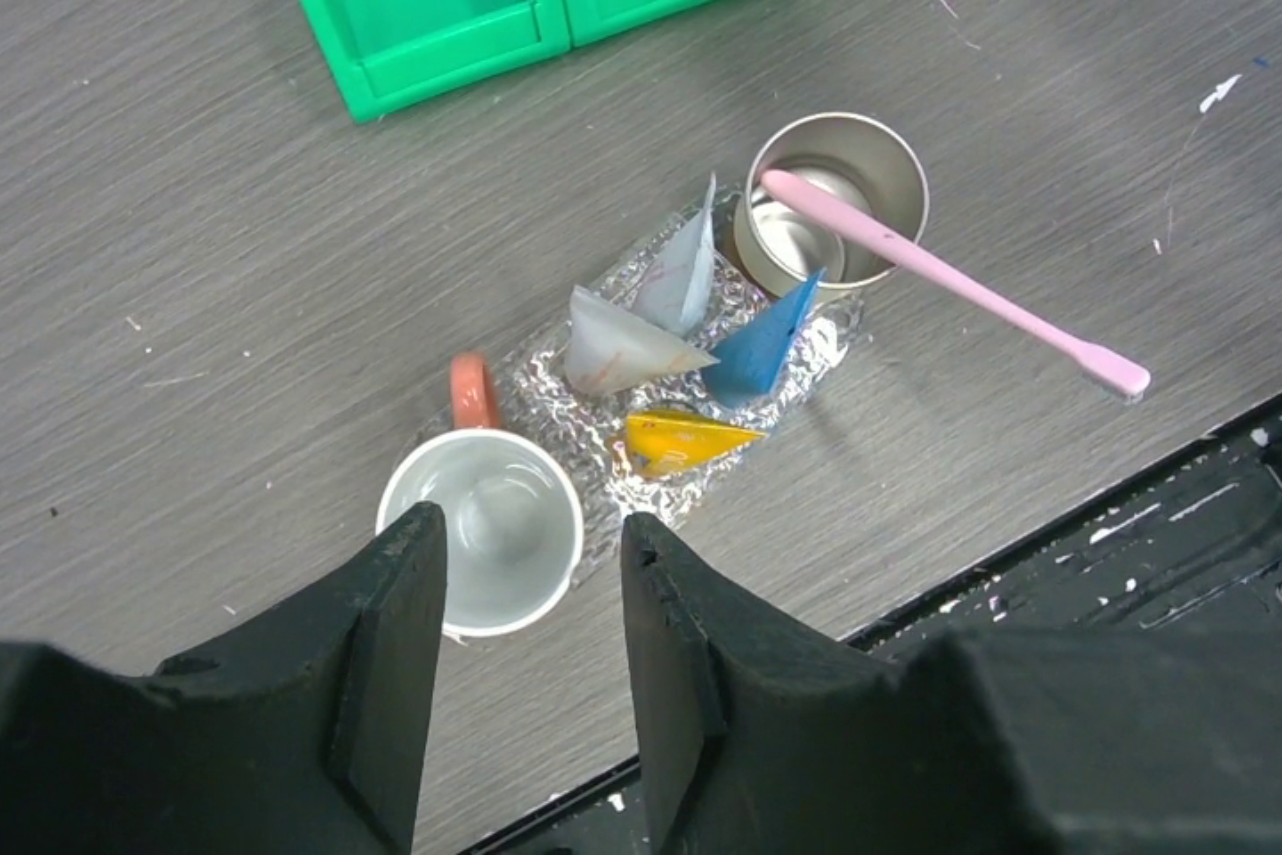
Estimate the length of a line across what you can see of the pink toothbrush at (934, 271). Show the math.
Real span ≈ 17.8 cm
Opposite edges: (762, 175), (1145, 388)
Span in the image = sqrt((1145 - 762)^2 + (388 - 175)^2) = 438 px
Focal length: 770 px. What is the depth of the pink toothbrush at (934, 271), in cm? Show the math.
Depth = focal length * real span / span in the image = 770 * 17.8 / 438 = 31.3 cm
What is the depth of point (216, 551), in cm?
41.2
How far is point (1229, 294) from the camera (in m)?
0.400
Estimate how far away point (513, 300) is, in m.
0.416
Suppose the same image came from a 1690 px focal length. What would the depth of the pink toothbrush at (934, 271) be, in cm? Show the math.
Depth = focal length * real span / span in the image = 1690 * 17.8 / 438 = 68.7 cm
